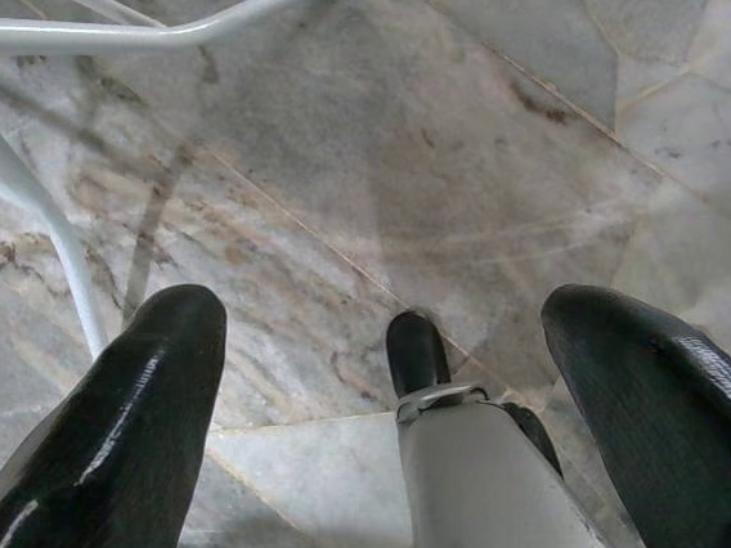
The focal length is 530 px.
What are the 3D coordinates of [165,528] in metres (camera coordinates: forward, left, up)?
(0.071, 0.027, -0.035)

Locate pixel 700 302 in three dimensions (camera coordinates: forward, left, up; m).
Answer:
(0.626, -0.403, -0.035)

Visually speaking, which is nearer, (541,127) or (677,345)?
(677,345)

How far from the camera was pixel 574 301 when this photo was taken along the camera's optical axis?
9.5 cm

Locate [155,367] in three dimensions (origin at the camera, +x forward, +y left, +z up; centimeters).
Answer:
(7.0, 2.8, -1.3)

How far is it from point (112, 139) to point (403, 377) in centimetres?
48.8

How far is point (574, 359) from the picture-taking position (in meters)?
0.09

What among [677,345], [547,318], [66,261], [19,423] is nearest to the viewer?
[677,345]

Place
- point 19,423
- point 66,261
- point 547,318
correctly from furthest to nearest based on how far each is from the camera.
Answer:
point 19,423 → point 66,261 → point 547,318

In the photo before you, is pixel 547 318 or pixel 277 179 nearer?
pixel 547 318

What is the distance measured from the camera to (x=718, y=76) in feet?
2.06

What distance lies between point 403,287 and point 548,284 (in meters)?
0.18

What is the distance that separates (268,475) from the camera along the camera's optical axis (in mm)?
664

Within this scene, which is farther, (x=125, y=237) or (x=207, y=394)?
(x=125, y=237)

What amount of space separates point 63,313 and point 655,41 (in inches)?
32.41

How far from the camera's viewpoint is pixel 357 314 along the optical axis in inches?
25.90

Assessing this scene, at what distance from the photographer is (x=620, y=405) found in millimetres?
79

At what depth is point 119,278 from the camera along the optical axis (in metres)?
0.68

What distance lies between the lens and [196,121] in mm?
677

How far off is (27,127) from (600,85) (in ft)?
2.44

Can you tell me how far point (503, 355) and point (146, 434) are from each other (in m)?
0.62

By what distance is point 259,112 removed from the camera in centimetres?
67.1

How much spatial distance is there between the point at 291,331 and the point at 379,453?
0.19m
